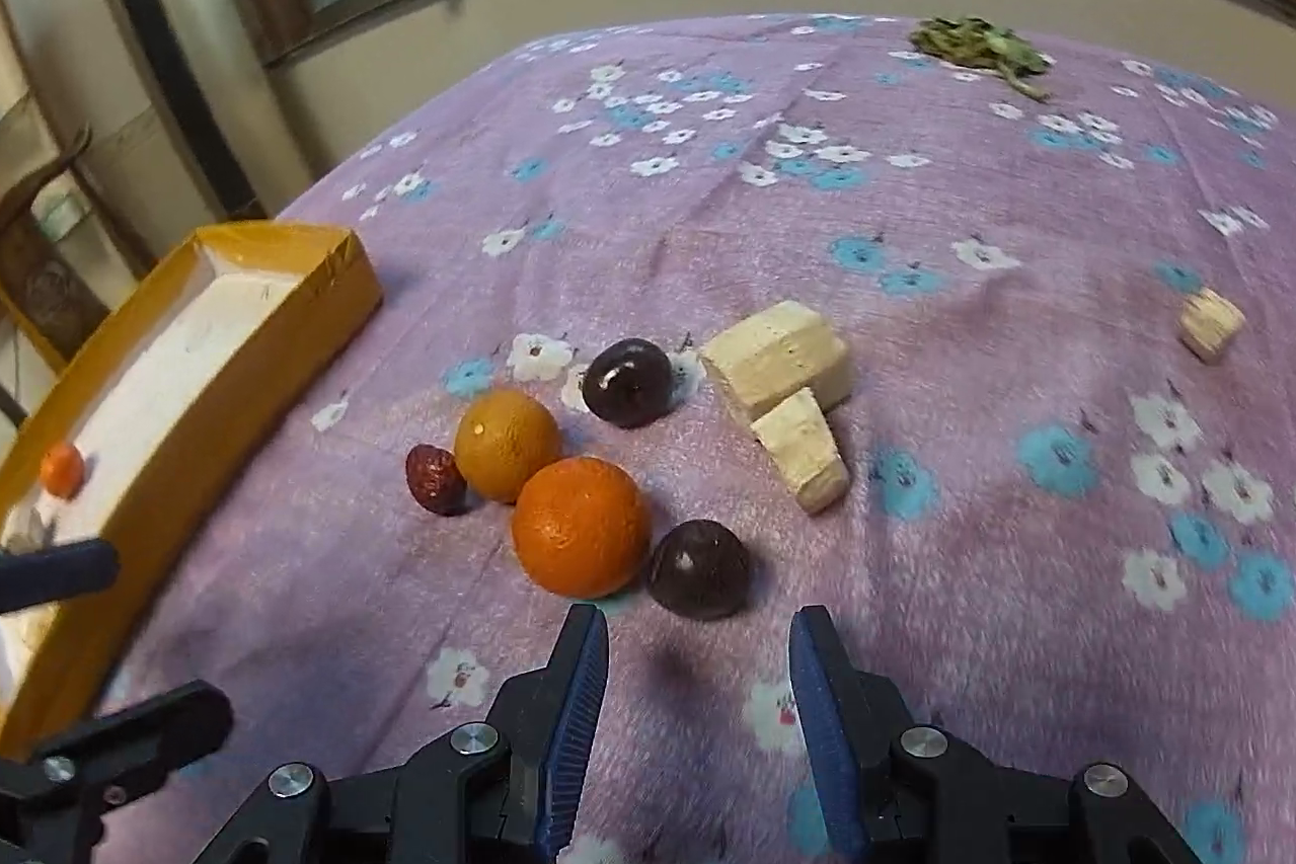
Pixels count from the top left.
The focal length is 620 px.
If the purple cloth seen at (1092, 542) were picked up and set down at the round dark-brown wrinkled fruit seen at (698, 578), it would have traveled across the image to the left.
With the purple cloth seen at (1092, 542) as the reference, the orange seen at (581, 528) lies to the left in the picture.
